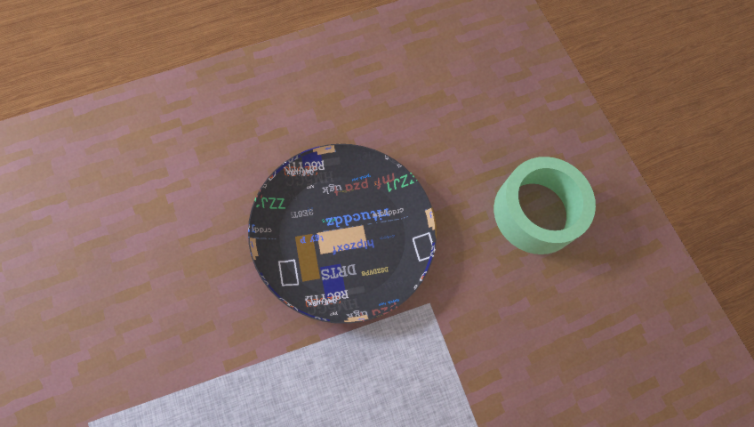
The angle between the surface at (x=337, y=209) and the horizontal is 0 degrees.
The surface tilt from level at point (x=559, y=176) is 89 degrees.
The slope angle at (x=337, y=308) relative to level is 34 degrees.
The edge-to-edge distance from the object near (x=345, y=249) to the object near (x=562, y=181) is 8.0 centimetres.
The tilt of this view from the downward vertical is 20 degrees.
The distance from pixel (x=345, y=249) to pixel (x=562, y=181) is 26.9 centimetres.
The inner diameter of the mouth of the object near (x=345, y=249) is 20.7 centimetres.
